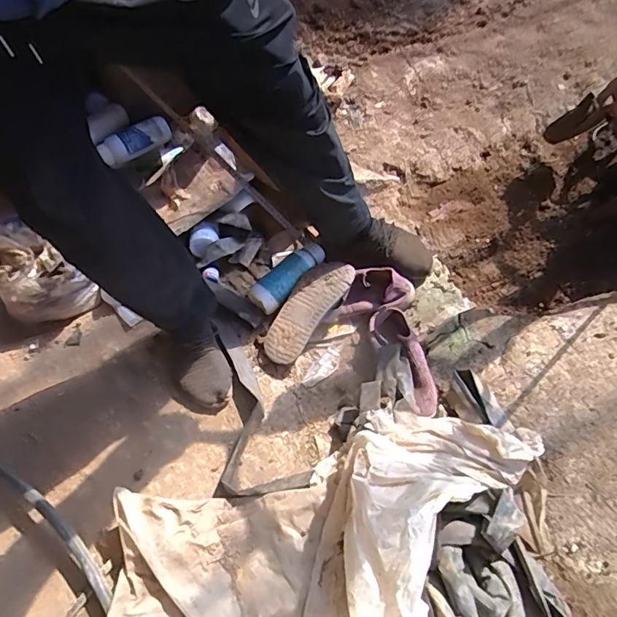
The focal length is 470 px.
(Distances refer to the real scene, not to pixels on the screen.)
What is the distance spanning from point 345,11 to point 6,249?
1458mm

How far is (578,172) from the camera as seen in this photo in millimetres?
1329

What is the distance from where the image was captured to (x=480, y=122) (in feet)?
4.452

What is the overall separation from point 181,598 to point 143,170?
3.146 ft

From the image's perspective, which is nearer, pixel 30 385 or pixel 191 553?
pixel 191 553

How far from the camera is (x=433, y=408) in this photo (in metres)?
0.872

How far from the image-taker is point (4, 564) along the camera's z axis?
79.0cm

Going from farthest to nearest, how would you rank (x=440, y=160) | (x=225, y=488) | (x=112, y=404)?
1. (x=440, y=160)
2. (x=112, y=404)
3. (x=225, y=488)

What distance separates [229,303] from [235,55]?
1.723ft

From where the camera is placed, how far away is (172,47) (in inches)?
24.66

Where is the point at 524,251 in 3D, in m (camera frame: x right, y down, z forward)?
(0.545, -0.145, 1.191)

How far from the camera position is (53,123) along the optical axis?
0.529m

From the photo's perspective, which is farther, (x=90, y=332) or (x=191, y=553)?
(x=90, y=332)

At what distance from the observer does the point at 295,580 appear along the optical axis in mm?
732

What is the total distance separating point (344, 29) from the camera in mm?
1707

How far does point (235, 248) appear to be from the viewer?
1086 mm

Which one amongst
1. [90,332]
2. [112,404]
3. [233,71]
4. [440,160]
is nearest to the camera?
[233,71]

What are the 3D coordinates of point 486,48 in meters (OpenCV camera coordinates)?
(0.575, -0.839, 1.518)

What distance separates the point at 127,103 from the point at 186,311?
0.682 metres

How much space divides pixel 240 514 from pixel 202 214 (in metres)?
0.652

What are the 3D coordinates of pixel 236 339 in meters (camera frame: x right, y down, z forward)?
(-0.154, 0.067, 1.011)

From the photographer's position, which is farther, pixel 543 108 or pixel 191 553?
pixel 543 108

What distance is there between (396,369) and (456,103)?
922 millimetres
